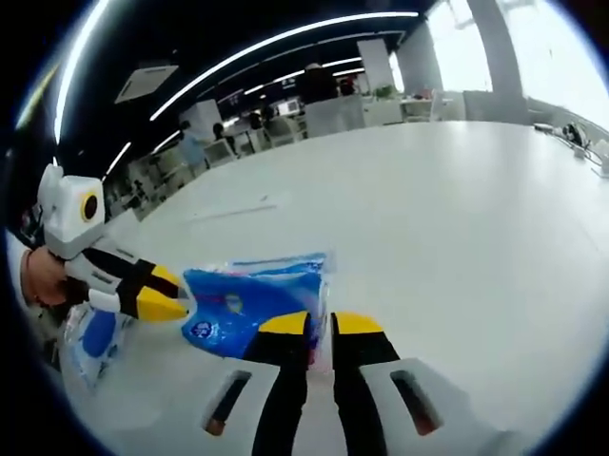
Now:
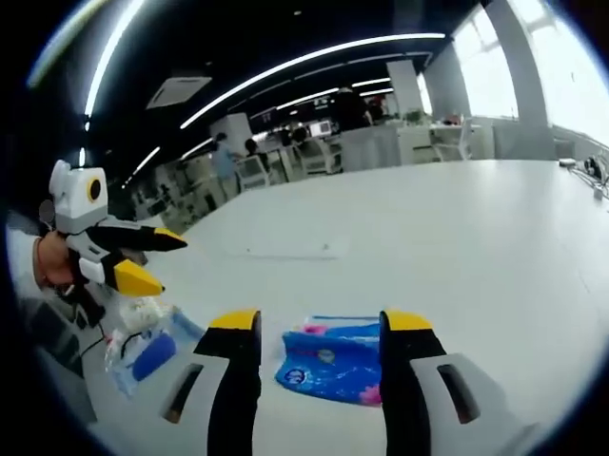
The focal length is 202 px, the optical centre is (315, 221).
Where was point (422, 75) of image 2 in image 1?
[394, 54]
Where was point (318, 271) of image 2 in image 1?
[252, 220]
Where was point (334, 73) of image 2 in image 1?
[304, 54]
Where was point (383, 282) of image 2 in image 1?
[317, 222]
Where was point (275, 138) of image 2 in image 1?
[243, 121]
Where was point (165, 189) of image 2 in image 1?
[138, 184]
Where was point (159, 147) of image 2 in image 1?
[130, 142]
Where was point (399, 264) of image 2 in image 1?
[339, 204]
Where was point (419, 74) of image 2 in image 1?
[391, 53]
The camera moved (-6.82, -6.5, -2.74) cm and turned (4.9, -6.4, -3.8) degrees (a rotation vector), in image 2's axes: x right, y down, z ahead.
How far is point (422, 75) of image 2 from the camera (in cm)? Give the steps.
Match in image 1: (394, 54)
Lens distortion: too large to triangulate
Depth ≈ 401.1 cm
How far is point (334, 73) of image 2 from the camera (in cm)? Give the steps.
Match in image 1: (304, 54)
Lens distortion: too large to triangulate
Depth ≈ 432.1 cm
